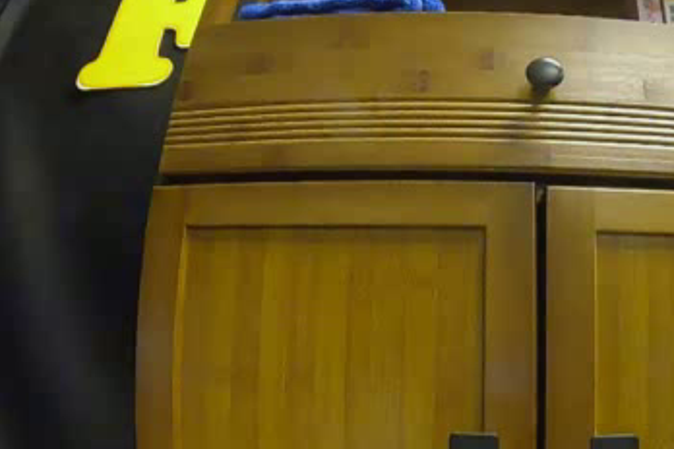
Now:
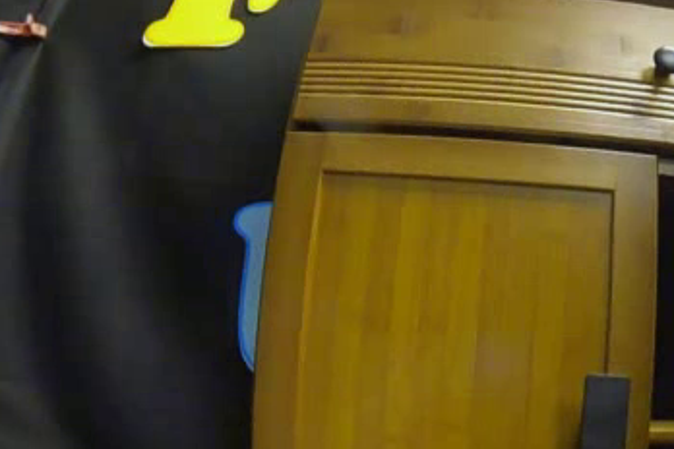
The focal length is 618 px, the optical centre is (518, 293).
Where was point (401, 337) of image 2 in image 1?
[270, 393]
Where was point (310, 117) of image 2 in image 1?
[174, 169]
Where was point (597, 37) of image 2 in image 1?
[471, 56]
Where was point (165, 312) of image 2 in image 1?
[111, 354]
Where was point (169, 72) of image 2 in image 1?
[103, 115]
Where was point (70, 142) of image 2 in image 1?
[14, 189]
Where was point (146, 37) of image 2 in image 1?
[80, 81]
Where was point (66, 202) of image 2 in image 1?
[13, 248]
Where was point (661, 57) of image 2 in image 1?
[536, 71]
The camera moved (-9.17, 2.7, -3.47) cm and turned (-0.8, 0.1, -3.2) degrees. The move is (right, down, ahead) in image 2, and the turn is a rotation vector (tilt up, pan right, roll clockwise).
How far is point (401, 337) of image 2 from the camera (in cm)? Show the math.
In image 1: (270, 393)
Lens distortion: too large to triangulate
Depth ≈ 42.9 cm
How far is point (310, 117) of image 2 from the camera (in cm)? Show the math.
In image 1: (174, 169)
Lens distortion: too large to triangulate
Depth ≈ 43.8 cm
